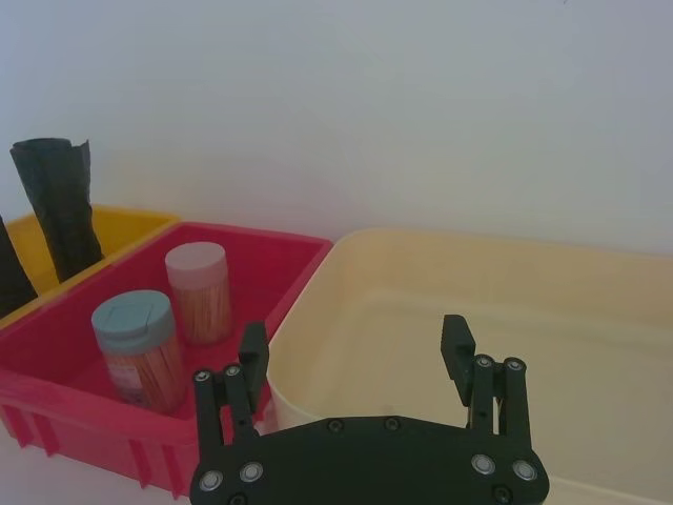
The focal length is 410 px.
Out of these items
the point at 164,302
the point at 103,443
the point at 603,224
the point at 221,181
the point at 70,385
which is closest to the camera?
the point at 103,443

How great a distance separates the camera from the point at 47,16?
0.430 m

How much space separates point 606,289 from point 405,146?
0.220 meters

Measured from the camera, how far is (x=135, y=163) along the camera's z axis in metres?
0.484

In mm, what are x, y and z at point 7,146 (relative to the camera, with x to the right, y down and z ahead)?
(-427, -136, 529)

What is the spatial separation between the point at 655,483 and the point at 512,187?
235mm

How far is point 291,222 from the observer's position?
1.500 feet

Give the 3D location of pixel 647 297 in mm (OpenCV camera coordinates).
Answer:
(269, 39, 356)

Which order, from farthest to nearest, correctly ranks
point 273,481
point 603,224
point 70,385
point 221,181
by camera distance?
point 221,181 > point 603,224 > point 70,385 > point 273,481

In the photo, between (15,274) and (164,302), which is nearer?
(164,302)

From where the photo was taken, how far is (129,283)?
37.5 cm

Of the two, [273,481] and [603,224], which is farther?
[603,224]

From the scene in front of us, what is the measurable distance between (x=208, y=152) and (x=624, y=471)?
17.63 inches

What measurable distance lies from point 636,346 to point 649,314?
3.3 cm

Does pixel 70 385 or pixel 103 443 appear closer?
pixel 103 443

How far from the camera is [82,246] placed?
16.15 inches

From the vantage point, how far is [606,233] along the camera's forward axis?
366mm

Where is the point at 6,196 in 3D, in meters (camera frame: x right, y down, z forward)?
(-0.465, -0.078, 0.574)

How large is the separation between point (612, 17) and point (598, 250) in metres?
0.182

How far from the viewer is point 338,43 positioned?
35.2cm

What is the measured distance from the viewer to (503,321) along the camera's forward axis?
0.392m

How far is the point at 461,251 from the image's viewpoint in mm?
394

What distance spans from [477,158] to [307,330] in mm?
211
